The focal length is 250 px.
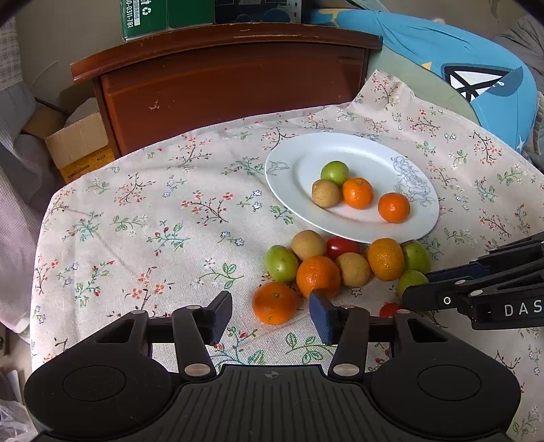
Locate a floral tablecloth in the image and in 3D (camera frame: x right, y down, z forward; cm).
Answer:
(143, 210), at (-13.7, -2.5, 24.4)

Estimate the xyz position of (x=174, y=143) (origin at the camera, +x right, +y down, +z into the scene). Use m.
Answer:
(-0.138, -0.127, 0.321)

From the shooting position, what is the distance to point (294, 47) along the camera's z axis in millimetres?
301

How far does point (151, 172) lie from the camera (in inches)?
11.13

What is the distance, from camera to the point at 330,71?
0.361 m

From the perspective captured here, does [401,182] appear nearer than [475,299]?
No

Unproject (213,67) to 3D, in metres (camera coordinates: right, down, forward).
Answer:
(-0.079, -0.222, 0.276)

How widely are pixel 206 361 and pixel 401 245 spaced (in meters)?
0.186

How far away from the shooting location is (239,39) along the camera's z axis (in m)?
0.251

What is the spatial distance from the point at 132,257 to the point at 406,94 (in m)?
0.453

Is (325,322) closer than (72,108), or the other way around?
(325,322)

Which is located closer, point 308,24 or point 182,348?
point 182,348

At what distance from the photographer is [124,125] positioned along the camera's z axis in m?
0.272

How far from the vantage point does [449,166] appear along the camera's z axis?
12.87 inches

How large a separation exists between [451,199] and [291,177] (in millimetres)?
209

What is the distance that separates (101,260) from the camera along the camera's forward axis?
0.199 m

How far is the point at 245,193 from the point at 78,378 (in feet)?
0.760

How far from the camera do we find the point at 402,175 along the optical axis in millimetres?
286
